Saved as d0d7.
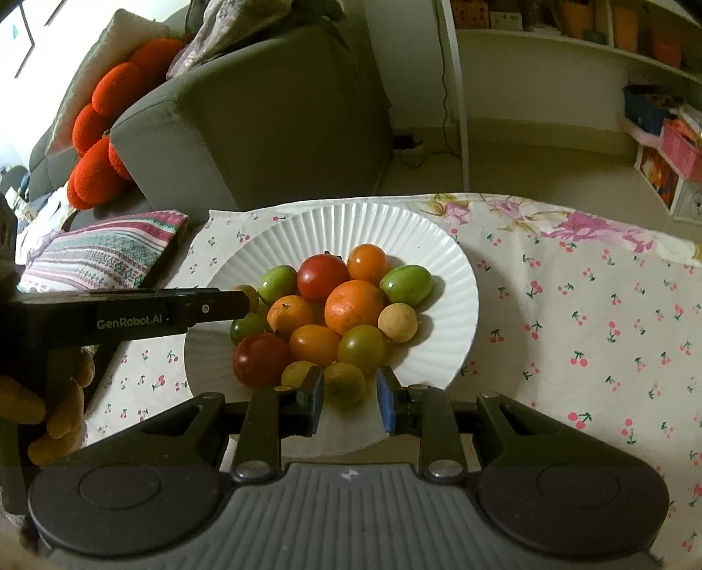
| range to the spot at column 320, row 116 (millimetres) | 521 |
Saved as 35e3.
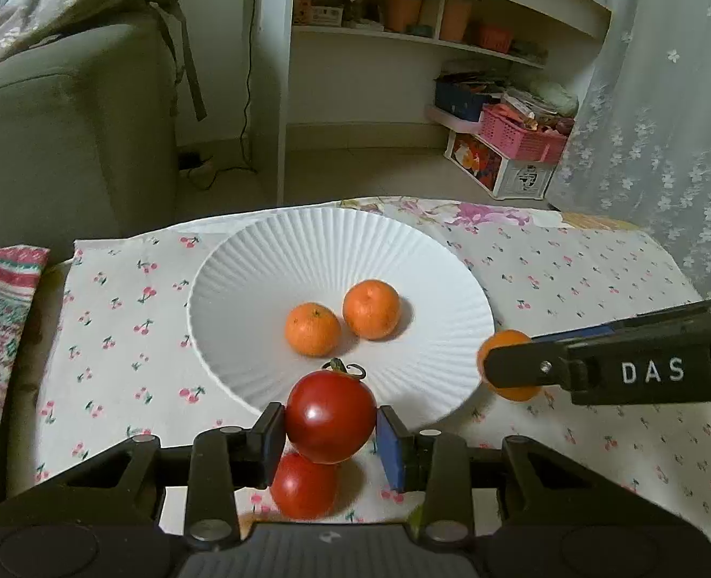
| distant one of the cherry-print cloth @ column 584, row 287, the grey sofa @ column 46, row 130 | cherry-print cloth |
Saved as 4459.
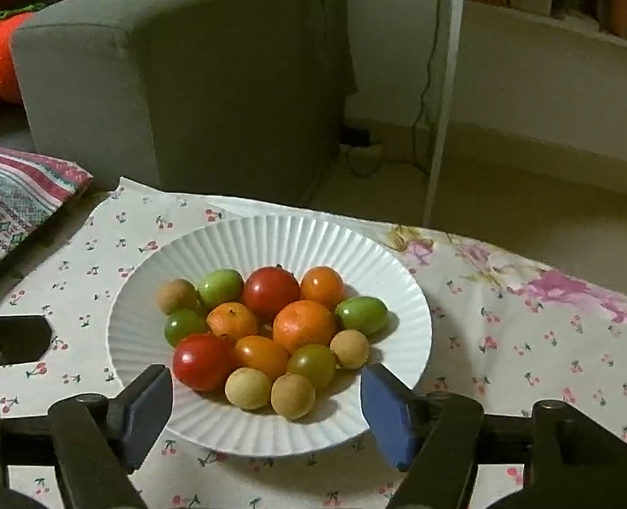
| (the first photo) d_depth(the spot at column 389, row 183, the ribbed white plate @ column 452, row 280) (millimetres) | 741 |
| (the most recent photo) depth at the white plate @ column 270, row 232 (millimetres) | 394 |
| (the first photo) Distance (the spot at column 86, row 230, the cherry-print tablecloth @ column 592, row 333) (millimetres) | 709 |
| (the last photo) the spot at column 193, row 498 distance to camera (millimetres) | 259 |
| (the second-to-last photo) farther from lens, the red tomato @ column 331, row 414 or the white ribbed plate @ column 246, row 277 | white ribbed plate |
